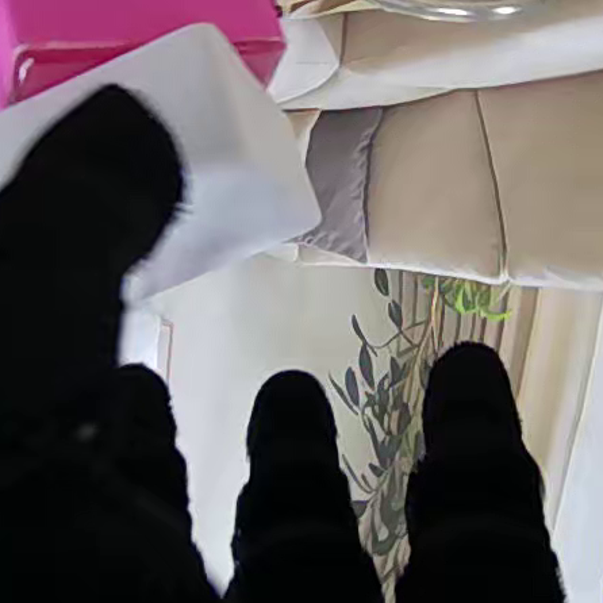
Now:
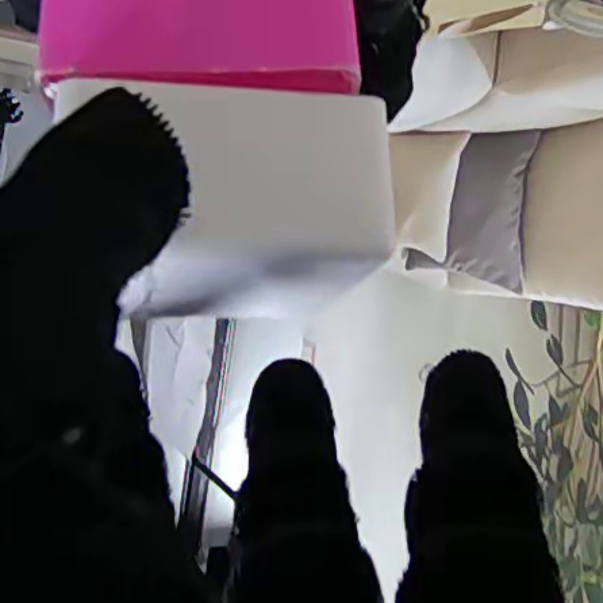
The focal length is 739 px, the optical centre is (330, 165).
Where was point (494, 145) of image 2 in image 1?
[341, 121]
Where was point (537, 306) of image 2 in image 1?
[380, 273]
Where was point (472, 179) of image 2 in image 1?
[322, 154]
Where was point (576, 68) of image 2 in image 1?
[413, 48]
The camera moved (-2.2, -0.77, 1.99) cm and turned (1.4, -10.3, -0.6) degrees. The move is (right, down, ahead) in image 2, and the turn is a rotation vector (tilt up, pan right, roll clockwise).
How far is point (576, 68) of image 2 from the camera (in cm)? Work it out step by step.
Same point in image 1: (413, 48)
Lens distortion: small
With the camera's turn undone = (413, 48) rotated by (-1.4, 10.3, 0.6) degrees = (552, 64)
Parallax in x = 552 − 576 = -24 px
Pixels from centre = 552 − 330 = 222 px
Depth = (focal length × move right − pixels from centre × move ahead) ÷ parallax = (739 × (-2.2) − 222 × 1.99) ÷ (-24) = (-1625.8 − 441.78) ÷ (-24) = -2067.58 ÷ (-24) = 86.1 cm
